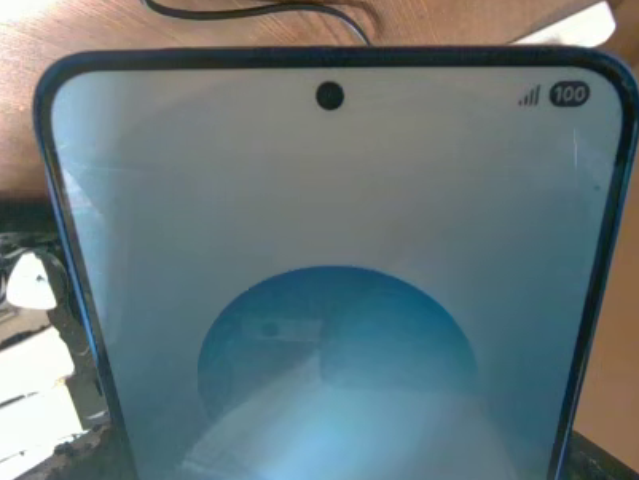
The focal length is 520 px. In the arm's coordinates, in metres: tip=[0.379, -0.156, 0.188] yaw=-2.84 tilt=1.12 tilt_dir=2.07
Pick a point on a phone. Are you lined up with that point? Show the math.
Phone: at (337, 303)
Going straight down, the gripper lands at: (346, 455)
Offset right in the picture ≈ 0.010 m
Offset up in the picture ≈ 0.022 m
Picture right, in the arm's axes = (cos(yaw), sin(yaw)) = (cos(-2.84), sin(-2.84)) = (-0.955, -0.297)
Picture up, in the arm's axes = (-sin(yaw), cos(yaw)) = (0.297, -0.955)
Move = offset right * picture right + offset up * picture up = 0.010 * (-0.955, -0.297) + 0.022 * (0.297, -0.955) = (-0.003, -0.024) m
Target = tip + move = (0.379, -0.156) + (-0.003, -0.024) = (0.376, -0.180) m
Length of the move = sqrt((-0.003)^2 + (-0.024)^2) = 0.024 m
Lined up (within 0.02 m)? 0.024 >= 0.02, so no
